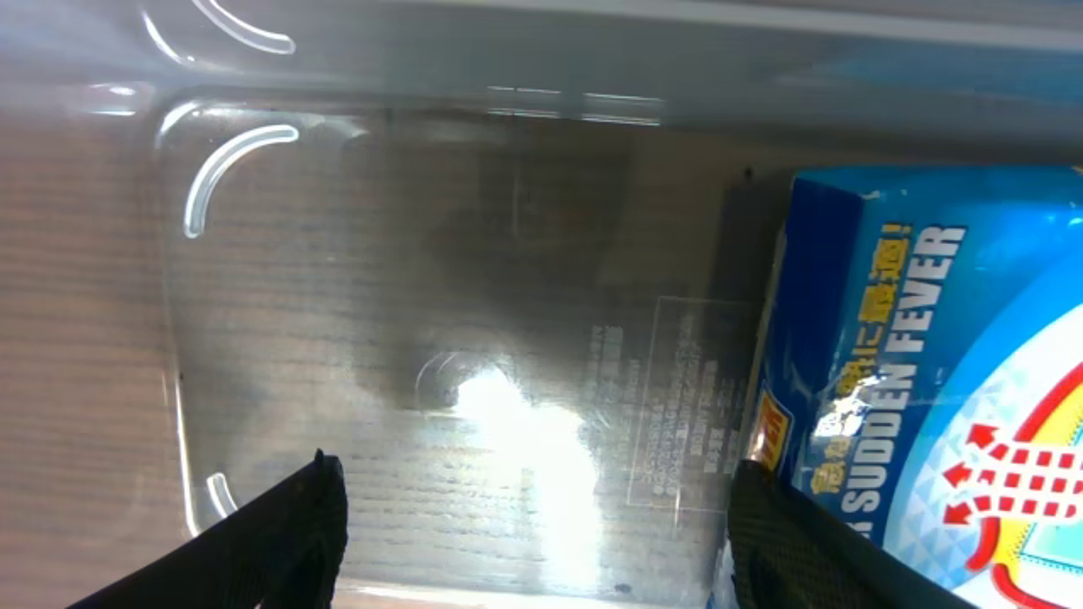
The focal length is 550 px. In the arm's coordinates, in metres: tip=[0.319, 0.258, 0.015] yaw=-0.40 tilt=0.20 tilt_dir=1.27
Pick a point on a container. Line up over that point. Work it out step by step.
Container: at (400, 217)
Where the gripper would land: (538, 434)
Error right in the image ≈ -0.027 m
Error up in the image ≈ 0.047 m
Image right, in the arm's axes = (cos(yaw), sin(yaw)) = (cos(-0.40), sin(-0.40)) = (0.921, -0.389)
Image up, in the arm's axes = (-sin(yaw), cos(yaw)) = (0.389, 0.921)
Move = error right × image right + error up × image up = -0.027 × (0.921, -0.389) + 0.047 × (0.389, 0.921) = (-0.007, 0.054) m
Goal = tip + move = (0.319, 0.258) + (-0.007, 0.054) = (0.312, 0.312) m
Distance to move = √((-0.007)² + 0.054²) = 0.054 m
Lined up before the move (within 0.02 m)? 0.054 ≥ 0.02, so no
